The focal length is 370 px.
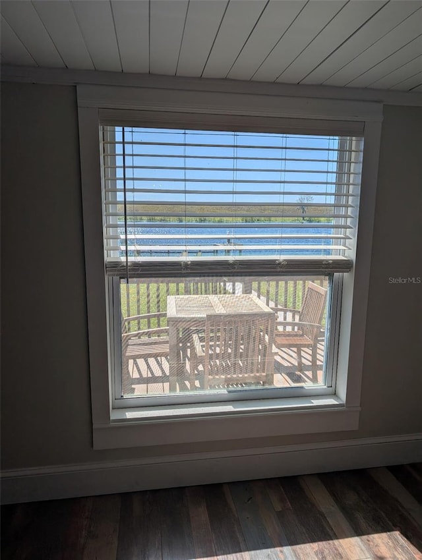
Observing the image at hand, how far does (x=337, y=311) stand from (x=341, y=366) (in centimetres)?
31

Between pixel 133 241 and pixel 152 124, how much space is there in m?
0.56

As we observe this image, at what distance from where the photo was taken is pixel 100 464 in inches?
76.2

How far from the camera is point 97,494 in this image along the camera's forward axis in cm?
195

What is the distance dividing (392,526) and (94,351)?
1.66 m

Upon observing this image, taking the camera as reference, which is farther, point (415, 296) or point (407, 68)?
point (415, 296)

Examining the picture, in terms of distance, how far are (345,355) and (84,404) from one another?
142 centimetres

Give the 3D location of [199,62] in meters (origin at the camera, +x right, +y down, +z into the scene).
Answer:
(-0.05, -0.89, 1.54)

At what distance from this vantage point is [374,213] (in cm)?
197

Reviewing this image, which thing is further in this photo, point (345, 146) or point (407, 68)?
point (345, 146)

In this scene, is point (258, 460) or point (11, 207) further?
point (258, 460)

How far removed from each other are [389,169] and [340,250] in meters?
0.48

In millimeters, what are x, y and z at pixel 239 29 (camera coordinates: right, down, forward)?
(96, -844, 1261)

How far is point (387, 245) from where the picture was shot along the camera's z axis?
6.66 feet

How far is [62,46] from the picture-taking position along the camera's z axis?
4.62 ft

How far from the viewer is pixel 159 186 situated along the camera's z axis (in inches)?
72.2

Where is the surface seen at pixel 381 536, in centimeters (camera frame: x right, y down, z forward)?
(79, 119, 173)

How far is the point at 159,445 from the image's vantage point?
1.97 m

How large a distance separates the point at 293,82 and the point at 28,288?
5.20 feet

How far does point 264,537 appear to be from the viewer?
5.60 feet

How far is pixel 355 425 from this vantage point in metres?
2.12
